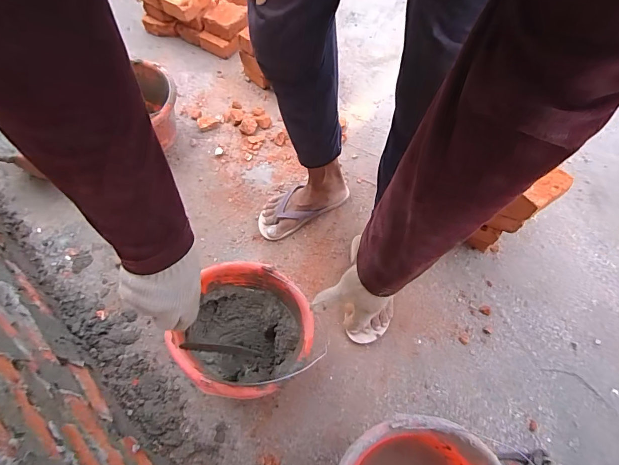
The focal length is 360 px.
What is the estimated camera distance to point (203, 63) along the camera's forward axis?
1186 millimetres

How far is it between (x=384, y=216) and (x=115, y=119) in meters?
0.27

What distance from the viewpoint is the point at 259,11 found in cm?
48.7

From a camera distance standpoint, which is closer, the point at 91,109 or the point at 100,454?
the point at 91,109

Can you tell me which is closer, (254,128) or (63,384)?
(63,384)

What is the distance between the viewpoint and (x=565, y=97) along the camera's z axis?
20.9cm

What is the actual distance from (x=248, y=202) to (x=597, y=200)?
2.996 feet

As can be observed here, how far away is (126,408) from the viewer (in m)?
0.69

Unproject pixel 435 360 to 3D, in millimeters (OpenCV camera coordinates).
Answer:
(263, 265, 755)

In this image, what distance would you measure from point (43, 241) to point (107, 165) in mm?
744

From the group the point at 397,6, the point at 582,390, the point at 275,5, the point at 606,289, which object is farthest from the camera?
the point at 397,6

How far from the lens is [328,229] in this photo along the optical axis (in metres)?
0.91

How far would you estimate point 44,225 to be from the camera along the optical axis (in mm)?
889

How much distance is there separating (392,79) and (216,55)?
584 mm

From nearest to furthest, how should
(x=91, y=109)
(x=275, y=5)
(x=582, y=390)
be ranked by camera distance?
(x=91, y=109), (x=275, y=5), (x=582, y=390)

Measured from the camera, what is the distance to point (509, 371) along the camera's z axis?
0.76m

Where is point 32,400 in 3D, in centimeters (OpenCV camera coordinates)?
(-33.7, 20.4, 43.7)

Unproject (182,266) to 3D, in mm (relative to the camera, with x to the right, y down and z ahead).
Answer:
(-140, 38, 397)

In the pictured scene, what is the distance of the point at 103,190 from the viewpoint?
307 mm

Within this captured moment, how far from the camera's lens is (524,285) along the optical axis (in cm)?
85.1

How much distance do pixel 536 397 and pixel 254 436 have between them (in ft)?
1.84

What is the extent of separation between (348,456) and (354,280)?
28.6 cm

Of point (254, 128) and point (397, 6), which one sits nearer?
point (254, 128)
